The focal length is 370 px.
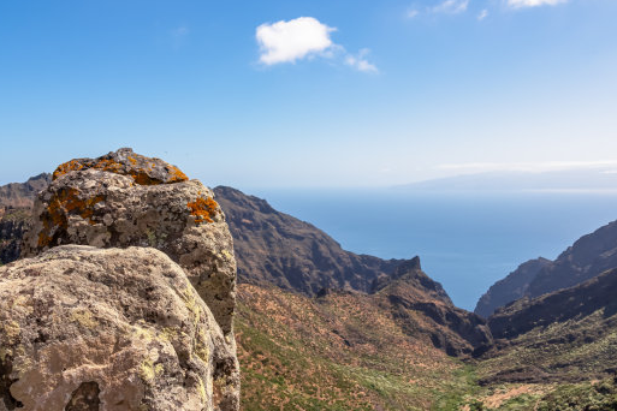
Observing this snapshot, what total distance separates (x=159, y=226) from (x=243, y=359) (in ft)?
95.7

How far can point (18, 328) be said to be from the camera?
344 cm

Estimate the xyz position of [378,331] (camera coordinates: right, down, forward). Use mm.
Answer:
(14154, 25832, 76316)

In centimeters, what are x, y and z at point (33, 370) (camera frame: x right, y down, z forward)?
(-257, 154, 332)

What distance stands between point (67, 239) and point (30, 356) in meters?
4.20

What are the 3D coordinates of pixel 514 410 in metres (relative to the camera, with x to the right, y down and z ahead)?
(20.96, 21.03, 38.52)

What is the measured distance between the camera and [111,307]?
4.01 m

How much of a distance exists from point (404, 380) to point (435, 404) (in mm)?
8957

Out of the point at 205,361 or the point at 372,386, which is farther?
the point at 372,386

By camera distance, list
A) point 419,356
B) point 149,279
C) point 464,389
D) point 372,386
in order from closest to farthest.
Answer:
point 149,279 → point 372,386 → point 464,389 → point 419,356

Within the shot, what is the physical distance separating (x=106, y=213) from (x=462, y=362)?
88641 millimetres

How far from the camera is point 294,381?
33597 mm

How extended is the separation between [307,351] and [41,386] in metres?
49.5

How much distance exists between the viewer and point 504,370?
65.1m

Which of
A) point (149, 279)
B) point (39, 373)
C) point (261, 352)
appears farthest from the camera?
point (261, 352)

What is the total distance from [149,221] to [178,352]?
402cm

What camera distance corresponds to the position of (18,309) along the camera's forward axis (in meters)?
3.54

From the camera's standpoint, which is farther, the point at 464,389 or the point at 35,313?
the point at 464,389

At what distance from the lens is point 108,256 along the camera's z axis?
4533 mm

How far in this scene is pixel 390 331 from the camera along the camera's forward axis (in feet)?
259

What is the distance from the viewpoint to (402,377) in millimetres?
57001

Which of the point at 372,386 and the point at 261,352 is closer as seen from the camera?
the point at 261,352

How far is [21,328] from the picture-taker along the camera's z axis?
11.3ft
